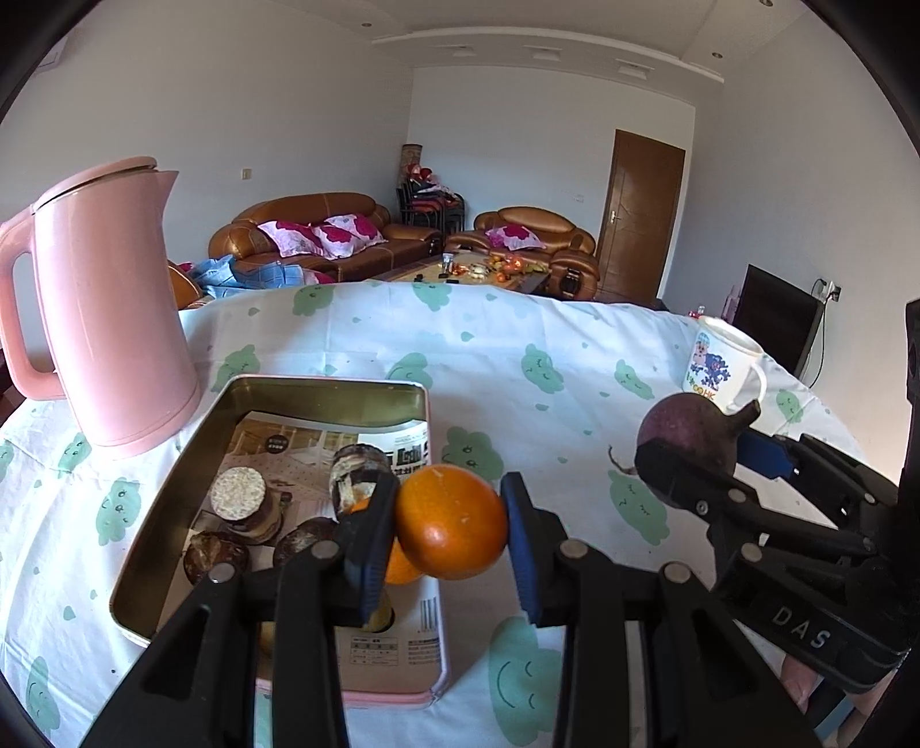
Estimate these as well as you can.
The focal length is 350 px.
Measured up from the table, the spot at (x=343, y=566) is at 3.9 inches.
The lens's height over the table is 7.0 inches.
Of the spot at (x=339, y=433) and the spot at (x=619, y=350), the spot at (x=339, y=433) is lower.
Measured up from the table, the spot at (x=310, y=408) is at 0.6 inches.
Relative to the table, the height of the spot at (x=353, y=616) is 3.9 inches.
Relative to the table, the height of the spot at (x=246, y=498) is 1.4 inches.
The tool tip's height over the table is 3.0 inches.
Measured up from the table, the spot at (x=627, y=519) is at 0.0 inches.
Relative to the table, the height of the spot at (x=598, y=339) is 1.2 inches.
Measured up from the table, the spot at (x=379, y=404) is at 0.9 inches.
